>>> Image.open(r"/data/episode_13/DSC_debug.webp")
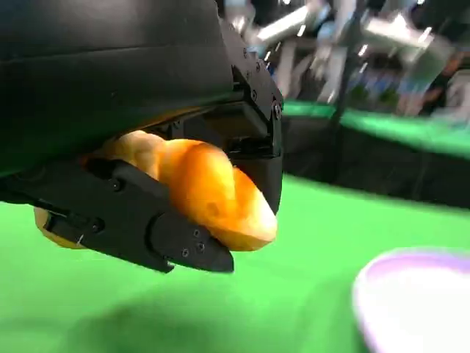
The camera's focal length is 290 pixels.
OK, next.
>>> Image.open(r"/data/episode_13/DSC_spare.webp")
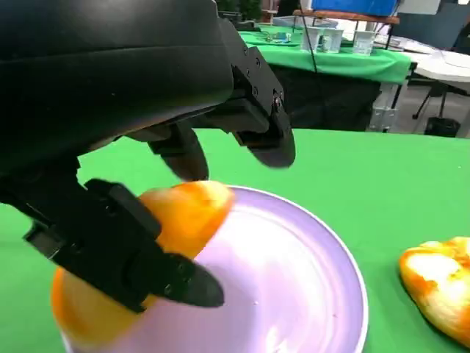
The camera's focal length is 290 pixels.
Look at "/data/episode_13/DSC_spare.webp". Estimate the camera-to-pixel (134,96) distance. approximately 6.6 cm
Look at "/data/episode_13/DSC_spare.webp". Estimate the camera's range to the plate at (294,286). approximately 21.7 cm
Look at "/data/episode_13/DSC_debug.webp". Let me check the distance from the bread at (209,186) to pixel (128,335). approximately 11.5 cm
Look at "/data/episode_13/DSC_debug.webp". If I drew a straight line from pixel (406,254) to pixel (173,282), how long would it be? approximately 19.7 cm
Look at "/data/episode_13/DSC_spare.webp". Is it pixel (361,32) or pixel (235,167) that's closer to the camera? pixel (235,167)
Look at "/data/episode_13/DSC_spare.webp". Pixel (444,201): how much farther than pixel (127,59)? approximately 26.8 cm
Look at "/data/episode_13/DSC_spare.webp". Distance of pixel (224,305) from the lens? approximately 20.2 cm
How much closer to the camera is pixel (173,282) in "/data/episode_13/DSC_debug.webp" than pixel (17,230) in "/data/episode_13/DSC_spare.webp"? 3.5 cm
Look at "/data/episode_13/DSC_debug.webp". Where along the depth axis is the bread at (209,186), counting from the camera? approximately 11.7 cm
